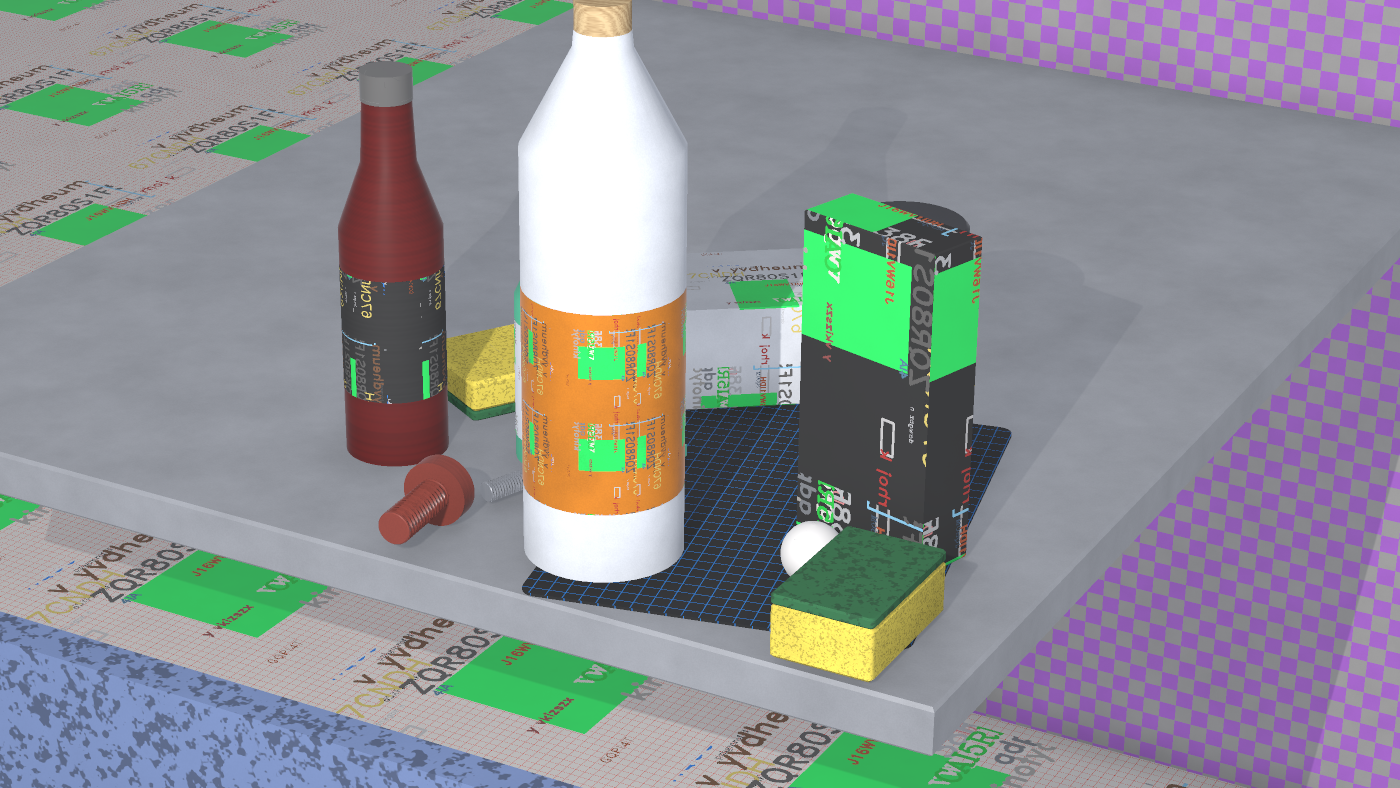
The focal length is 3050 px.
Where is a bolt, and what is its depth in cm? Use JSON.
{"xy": [428, 498], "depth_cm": 167.3}
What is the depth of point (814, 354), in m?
1.652
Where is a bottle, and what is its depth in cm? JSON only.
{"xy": [603, 312], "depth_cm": 157.2}
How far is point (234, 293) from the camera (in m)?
2.008
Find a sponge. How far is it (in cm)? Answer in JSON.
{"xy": [857, 603], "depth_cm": 153.8}
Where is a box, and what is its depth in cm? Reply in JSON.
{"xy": [887, 372], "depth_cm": 161.6}
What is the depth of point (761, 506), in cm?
172.2
